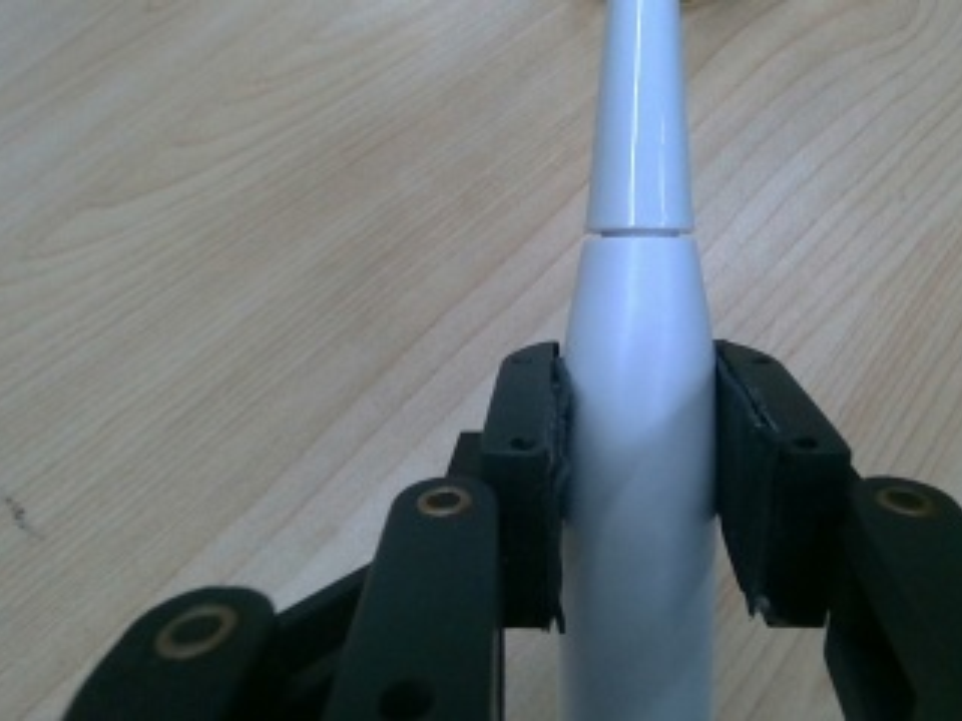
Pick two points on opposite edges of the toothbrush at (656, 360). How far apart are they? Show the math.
Physical size ≈ 2.1 cm
Opposite edges: (567, 359), (714, 361)
Size in the image = sqrt((714 - 567)^2 + (361 - 359)^2) = 147 px
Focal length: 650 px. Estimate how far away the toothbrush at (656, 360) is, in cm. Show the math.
Depth = focal length * physical size / size in the image = 650 * 2.1 / 147 = 9.3 cm
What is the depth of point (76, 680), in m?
0.153
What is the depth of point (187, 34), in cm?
21.3
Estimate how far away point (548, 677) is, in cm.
14.8
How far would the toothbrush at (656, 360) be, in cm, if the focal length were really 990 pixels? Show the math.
Depth = focal length * physical size / size in the image = 990 * 2.1 / 147 = 14.1 cm
